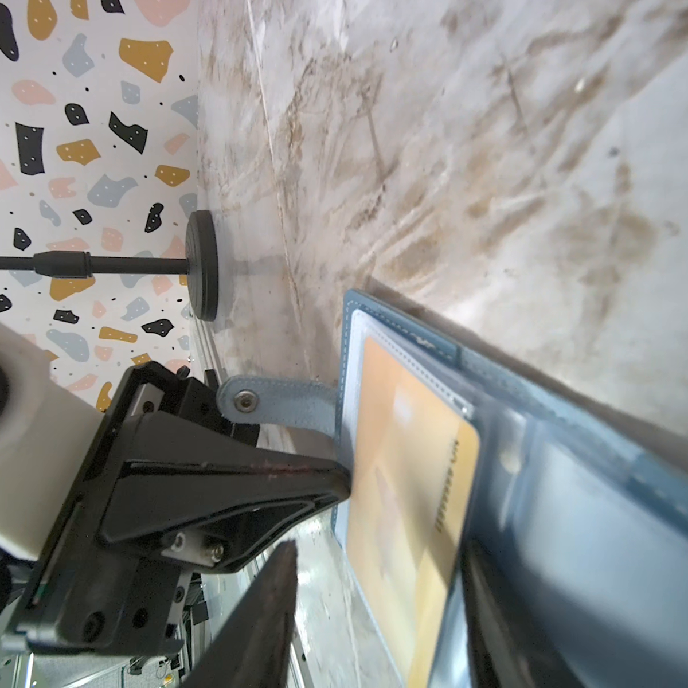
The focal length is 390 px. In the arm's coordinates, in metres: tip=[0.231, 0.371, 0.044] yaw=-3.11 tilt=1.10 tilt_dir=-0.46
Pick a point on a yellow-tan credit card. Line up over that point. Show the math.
Yellow-tan credit card: pixel (415, 460)
Spot straight below the gripper: (419, 544)
Error right in the picture ~ -0.001 m
Error up in the picture ~ 0.020 m
Picture right, in the arm's axes = (cos(yaw), sin(yaw)) = (cos(-3.11), sin(-3.11)) = (-1.000, -0.032)
Picture up, in the arm's axes = (-sin(yaw), cos(yaw)) = (0.032, -1.000)
Move = error right * picture right + error up * picture up = -0.001 * (-1.000, -0.032) + 0.020 * (0.032, -1.000) = (0.002, -0.020) m
Goal = tip + move = (0.231, 0.371) + (0.002, -0.020) = (0.233, 0.351) m
Length of the move = sqrt(0.002**2 + (-0.020)**2) = 0.02010 m
Already lined up (within 0.02 m)? 0.02010 >= 0.02, so no
